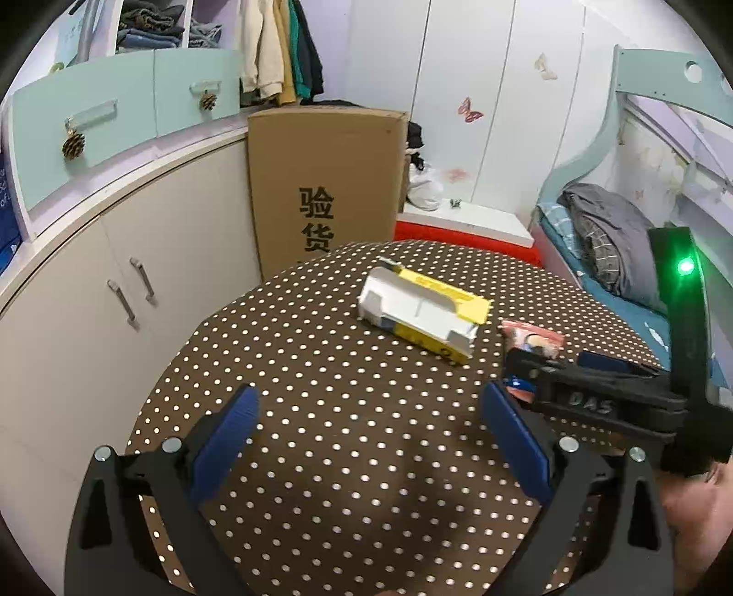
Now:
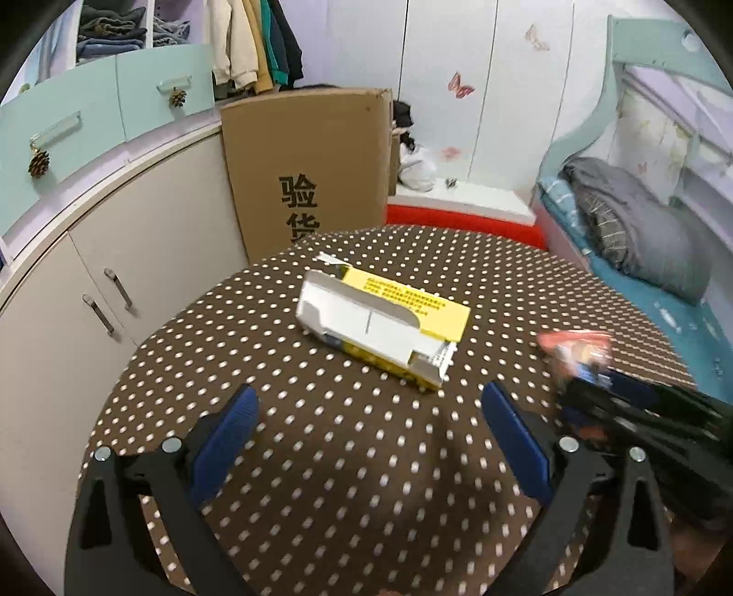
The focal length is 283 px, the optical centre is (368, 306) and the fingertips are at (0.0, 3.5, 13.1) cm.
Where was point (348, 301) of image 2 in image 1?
[404, 291]
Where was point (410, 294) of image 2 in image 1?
[448, 289]
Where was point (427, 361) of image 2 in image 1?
[461, 337]
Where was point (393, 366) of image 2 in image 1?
[434, 342]
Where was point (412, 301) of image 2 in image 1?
[450, 295]
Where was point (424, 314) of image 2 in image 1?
[460, 304]
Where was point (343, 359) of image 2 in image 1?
[392, 340]
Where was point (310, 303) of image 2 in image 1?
[374, 292]
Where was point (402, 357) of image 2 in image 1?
[442, 335]
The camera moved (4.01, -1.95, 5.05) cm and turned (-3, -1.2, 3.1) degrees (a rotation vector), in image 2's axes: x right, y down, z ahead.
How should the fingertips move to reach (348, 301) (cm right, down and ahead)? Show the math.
In image 1: (404, 291)
Lens distortion: small
Without the rotation = (404, 291) rotated by (3, 1.2, -3.1) degrees = (409, 274)
Parallax in x = 409 - 348 = 61 px
Pixels from centre = 409 - 368 = 41 px
Depth = (focal length * move right - pixels from centre * move ahead) / parallax = (283 * 4.01 - 41 * 5.05) / 61 = (1134.83 - 207.05) / 61 = 927.78 / 61 = 15.2 cm
Right of the camera = (x - centre x) * depth / focal length = (348 - 368) * 15.2 / 283 = -1.1 cm
Down from the camera = (y - centre y) * depth / focal length = (301 - 306) * 15.2 / 283 = -0.3 cm
Offset = (right, down, depth) - fingertips = (-1.1, -0.3, 15.2) - (0.0, 3.5, 13.1) = (-1.1, -3.8, 2.1) cm
Between the fingers? no
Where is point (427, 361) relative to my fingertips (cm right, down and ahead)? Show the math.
In image 1: (461, 337)
Lens distortion: small
Without the rotation = (461, 337) rotated by (3, 1.2, -3.1) degrees = (468, 317)
Parallax in y = 317 - 361 = -44 px
Pixels from centre = 317 - 306 = 11 px
Depth = (focal length * move down - pixels from centre * move ahead) / parallax = (283 * (-1.95) - 11 * 5.05) / (-44) = (-551.85 - 55.55) / (-44) = -607.4 / (-44) = 13.8 cm
Right of the camera ~ 3.0 cm
Down from the camera ~ 2.8 cm
Offset = (right, down, depth) - fingertips = (3.0, 2.8, 13.8) - (0.0, 3.5, 13.1) = (3.0, -0.7, 0.7) cm
Between the fingers? maybe
